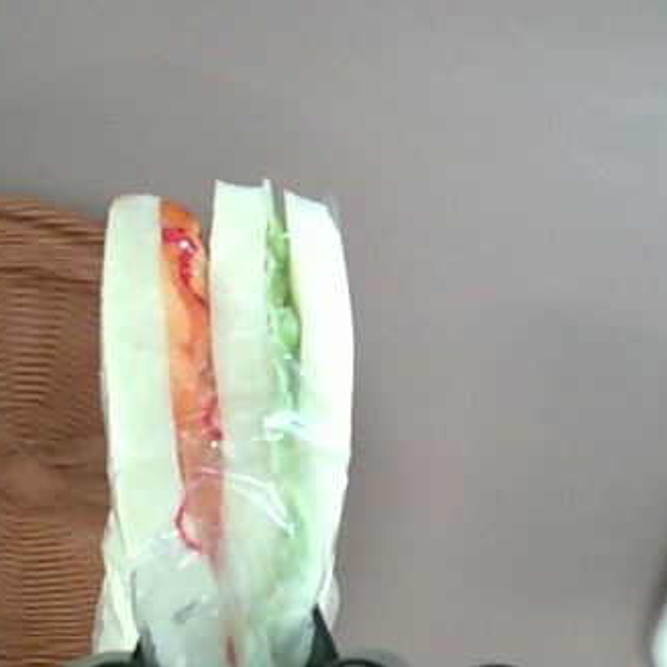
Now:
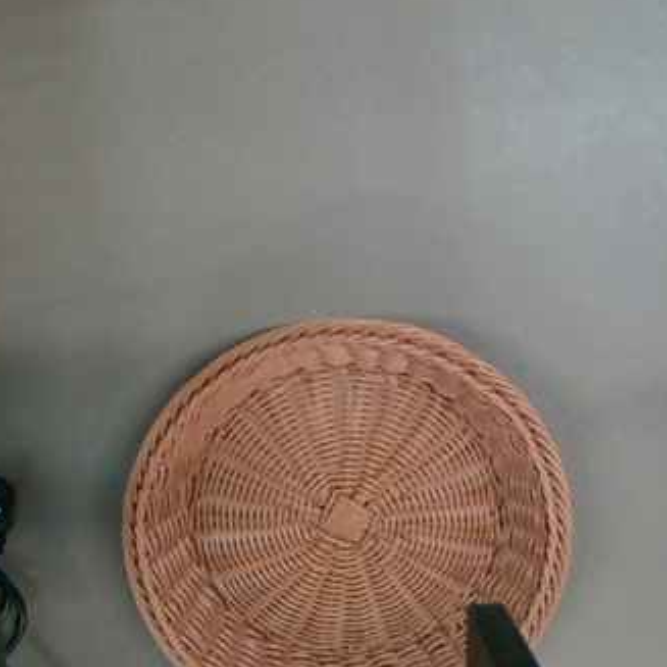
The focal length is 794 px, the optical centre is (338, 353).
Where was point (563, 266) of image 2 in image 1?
[420, 249]
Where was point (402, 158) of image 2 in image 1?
[247, 30]
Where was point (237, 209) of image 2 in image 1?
[12, 27]
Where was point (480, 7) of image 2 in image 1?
out of view
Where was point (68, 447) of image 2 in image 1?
out of view
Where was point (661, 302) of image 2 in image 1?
[534, 342]
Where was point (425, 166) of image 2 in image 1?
[274, 51]
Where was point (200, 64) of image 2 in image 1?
out of view
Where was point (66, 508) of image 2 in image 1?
out of view
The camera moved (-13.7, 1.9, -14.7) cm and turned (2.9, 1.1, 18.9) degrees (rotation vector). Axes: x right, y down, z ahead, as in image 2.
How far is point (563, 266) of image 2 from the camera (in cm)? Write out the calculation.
Match in image 1: (420, 249)
Lens distortion: small
Corrected for the turn = (420, 249) rotated by (-2.9, -1.1, -18.9) degrees = (373, 271)
Parallax in x = 373 - 563 = -190 px
Pixels from centre = 373 - 338 = 35 px
Depth = (focal length × move right - pixels from centre × move ahead) / parallax = (794 × (-13.7) - 35 × (-14.7)) / (-190) = (-10877.8 - (-514.5)) / (-190) = -10363.3 / (-190) = 54.5 cm
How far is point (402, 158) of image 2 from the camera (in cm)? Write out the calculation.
Match in image 1: (247, 30)
Lens distortion: small
Corrected for the turn = (247, 30) rotated by (-2.9, -1.1, -18.9) degrees = (142, 122)
Parallax in x = 142 - 402 = -260 px
Pixels from centre = 142 - 338 = -196 px
Depth = (focal length × move right - pixels from centre × move ahead) / parallax = (794 × (-13.7) - (-196) × (-14.7)) / (-260) = (-10877.8 - 2881.2) / (-260) = -13759 / (-260) = 52.9 cm
